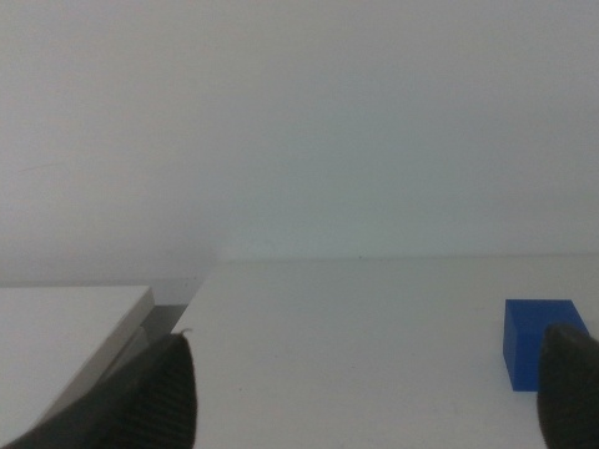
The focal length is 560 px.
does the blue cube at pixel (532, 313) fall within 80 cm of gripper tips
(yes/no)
Yes.

